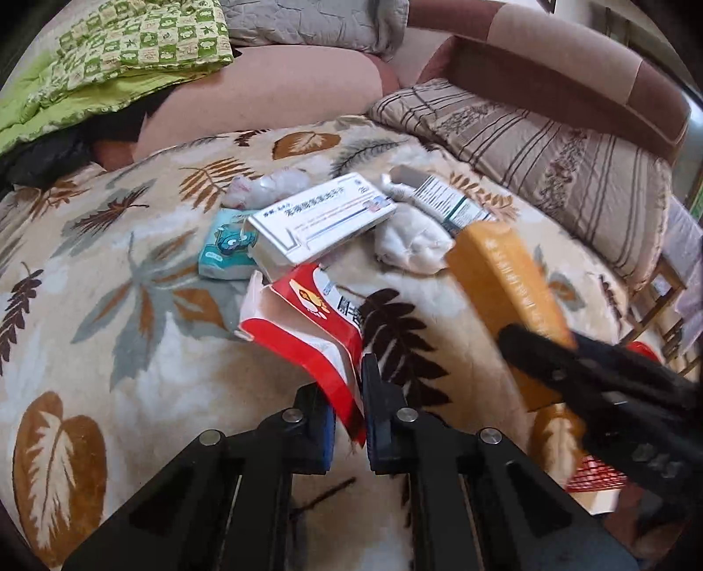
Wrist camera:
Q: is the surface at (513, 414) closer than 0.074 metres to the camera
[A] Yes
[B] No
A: [B] No
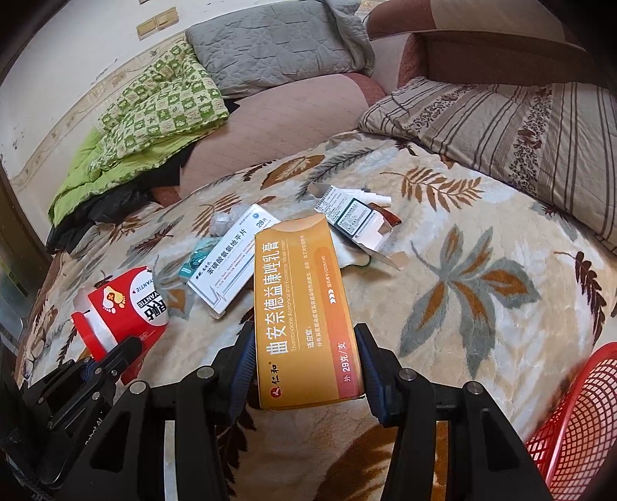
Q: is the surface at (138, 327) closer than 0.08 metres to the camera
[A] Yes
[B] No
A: [B] No
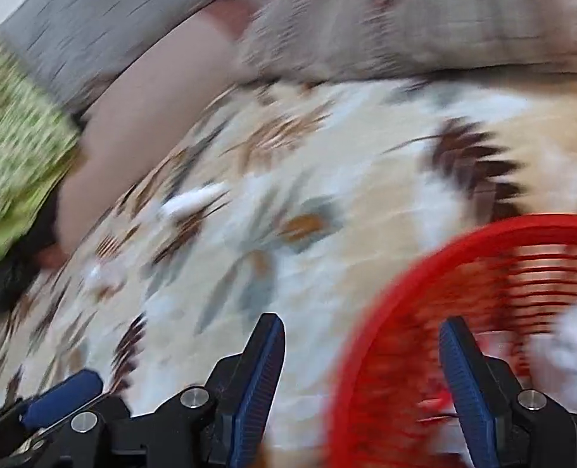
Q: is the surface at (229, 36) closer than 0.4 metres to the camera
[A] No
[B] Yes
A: [A] No
